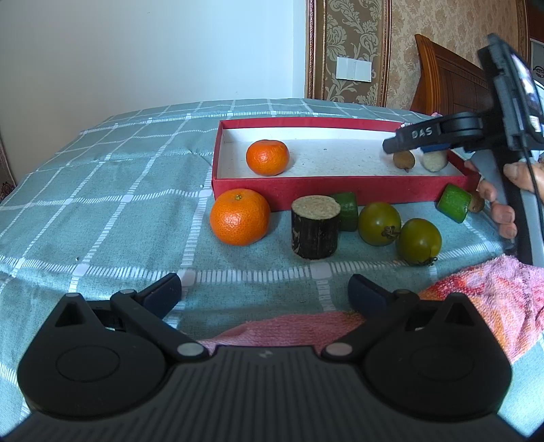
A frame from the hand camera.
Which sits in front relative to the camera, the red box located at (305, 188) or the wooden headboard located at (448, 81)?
The red box
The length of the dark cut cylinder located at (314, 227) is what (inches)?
About 2 inches
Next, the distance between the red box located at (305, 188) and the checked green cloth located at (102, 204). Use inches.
About 8 inches
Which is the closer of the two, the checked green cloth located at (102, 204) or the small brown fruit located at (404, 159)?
The checked green cloth
